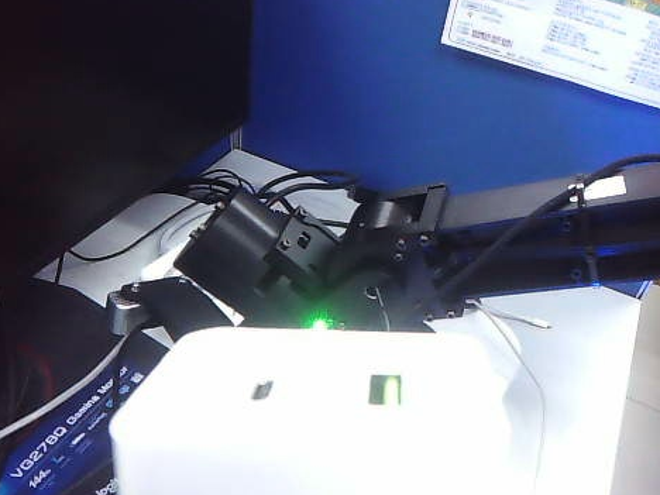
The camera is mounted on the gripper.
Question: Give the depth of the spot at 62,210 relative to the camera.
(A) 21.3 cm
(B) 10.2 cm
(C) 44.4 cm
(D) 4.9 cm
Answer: C

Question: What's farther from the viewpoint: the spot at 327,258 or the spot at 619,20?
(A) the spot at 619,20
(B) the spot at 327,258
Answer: A

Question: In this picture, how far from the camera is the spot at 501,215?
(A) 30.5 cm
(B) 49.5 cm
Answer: A

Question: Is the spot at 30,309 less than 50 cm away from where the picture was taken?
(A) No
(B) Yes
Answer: A

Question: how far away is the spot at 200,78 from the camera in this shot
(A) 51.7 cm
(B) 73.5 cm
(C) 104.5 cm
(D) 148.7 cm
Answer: A

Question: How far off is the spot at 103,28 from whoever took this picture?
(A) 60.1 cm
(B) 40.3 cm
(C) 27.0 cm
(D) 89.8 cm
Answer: B

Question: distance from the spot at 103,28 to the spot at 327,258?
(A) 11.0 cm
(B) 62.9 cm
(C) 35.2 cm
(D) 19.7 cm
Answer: D

